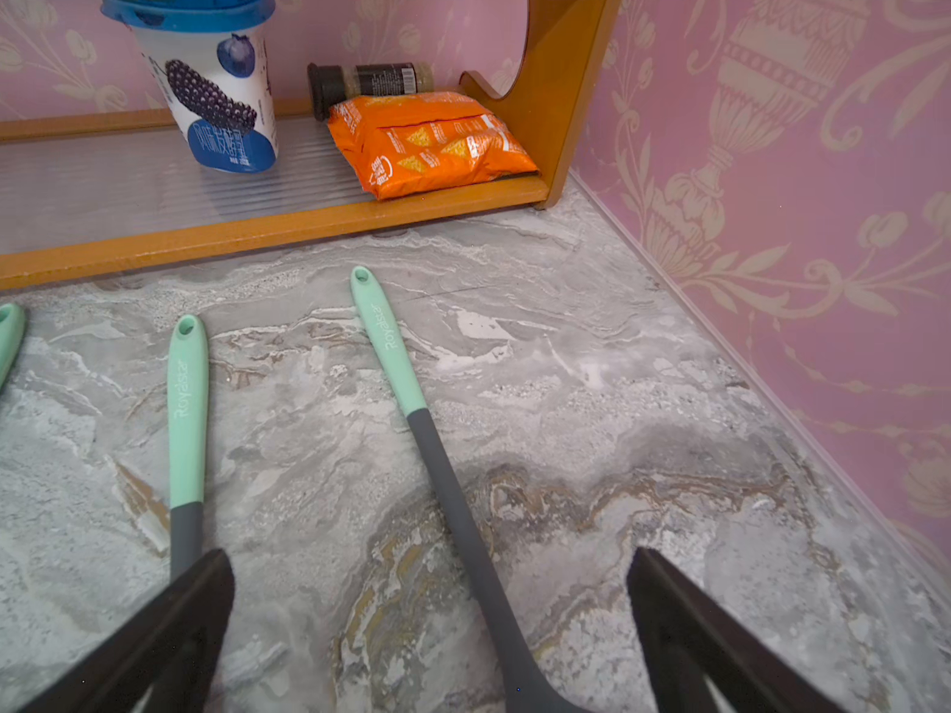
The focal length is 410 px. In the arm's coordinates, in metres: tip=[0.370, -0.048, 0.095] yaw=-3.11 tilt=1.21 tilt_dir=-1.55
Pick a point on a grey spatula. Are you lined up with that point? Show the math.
Grey spatula: pixel (442, 482)
Going straight down, the gripper lands at: (420, 642)
Offset right in the picture ≈ 0.009 m
Offset up in the picture ≈ 0.056 m
Picture right, in the arm's axes = (cos(yaw), sin(yaw)) = (cos(-3.11), sin(-3.11)) = (-1.000, -0.032)
Picture up, in the arm's axes = (-sin(yaw), cos(yaw)) = (0.032, -1.000)
Move = offset right × picture right + offset up × picture up = 0.009 × (-1.000, -0.032) + 0.056 × (0.032, -1.000) = (-0.007, -0.056) m
New position = tip + move = (0.370, -0.048) + (-0.007, -0.056) = (0.363, -0.104) m
Length of the move = √((-0.007)² + (-0.056)²) = 0.056 m
Lined up (within 0.02 m)? 0.056 ≥ 0.02, so no
